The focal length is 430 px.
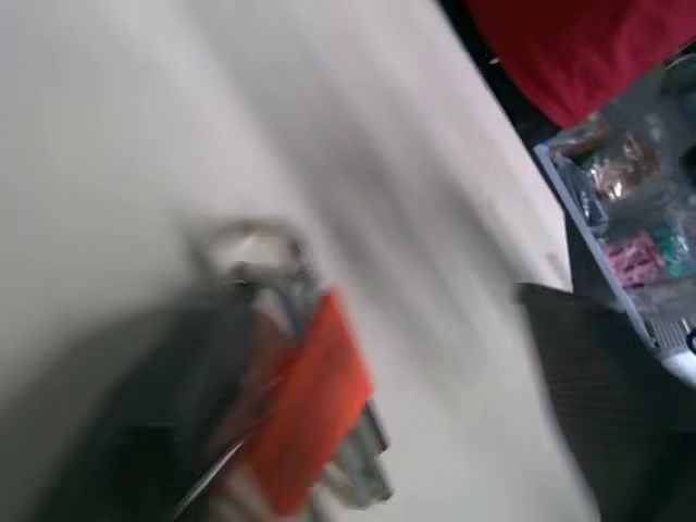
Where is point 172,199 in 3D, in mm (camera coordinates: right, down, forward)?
(-43, -15, 103)

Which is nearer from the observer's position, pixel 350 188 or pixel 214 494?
pixel 214 494

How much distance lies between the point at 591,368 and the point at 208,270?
0.270ft

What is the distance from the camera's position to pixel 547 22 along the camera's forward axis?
59.7cm

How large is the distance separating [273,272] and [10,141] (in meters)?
0.06

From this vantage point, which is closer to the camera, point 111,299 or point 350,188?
point 111,299

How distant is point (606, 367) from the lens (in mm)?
68

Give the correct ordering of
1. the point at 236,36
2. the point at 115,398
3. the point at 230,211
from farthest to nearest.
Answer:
the point at 236,36 → the point at 230,211 → the point at 115,398

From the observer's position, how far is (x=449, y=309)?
19.4 cm

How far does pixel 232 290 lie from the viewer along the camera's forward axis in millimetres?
103

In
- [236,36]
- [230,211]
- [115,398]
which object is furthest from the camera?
[236,36]

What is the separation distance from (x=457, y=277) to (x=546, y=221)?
364 millimetres

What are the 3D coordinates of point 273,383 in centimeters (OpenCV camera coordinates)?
(-1.5, 2.4, 8.6)

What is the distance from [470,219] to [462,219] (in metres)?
0.01

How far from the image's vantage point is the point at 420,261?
0.633 ft

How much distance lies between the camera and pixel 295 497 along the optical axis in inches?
3.21

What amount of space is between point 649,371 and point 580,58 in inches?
26.69

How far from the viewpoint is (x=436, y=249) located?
212mm

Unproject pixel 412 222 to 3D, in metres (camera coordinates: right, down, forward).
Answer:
(0.030, -0.019, 0.205)

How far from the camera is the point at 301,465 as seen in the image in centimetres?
8.3

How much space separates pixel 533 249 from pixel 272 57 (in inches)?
11.73

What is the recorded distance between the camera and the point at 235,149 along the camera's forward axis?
130 millimetres
